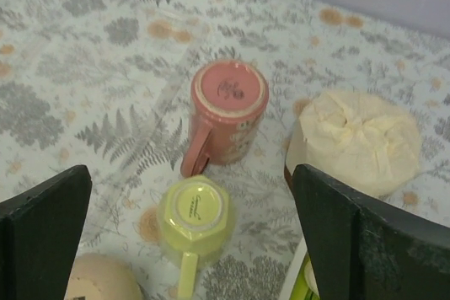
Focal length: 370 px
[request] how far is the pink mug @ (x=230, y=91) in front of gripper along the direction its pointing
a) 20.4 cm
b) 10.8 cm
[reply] a
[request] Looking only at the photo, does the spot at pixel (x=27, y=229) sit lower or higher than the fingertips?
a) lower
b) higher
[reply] a
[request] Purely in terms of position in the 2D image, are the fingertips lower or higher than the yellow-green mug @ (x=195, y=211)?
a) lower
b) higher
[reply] b
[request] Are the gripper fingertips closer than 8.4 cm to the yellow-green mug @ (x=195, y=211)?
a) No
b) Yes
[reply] a
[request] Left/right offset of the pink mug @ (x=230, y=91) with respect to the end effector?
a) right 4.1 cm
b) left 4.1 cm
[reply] a
